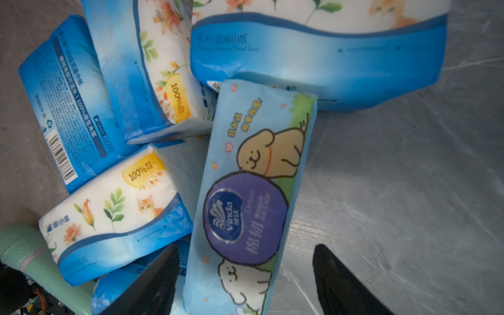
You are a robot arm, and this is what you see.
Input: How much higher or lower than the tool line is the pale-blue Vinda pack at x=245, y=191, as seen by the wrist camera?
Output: up by 3.0 cm
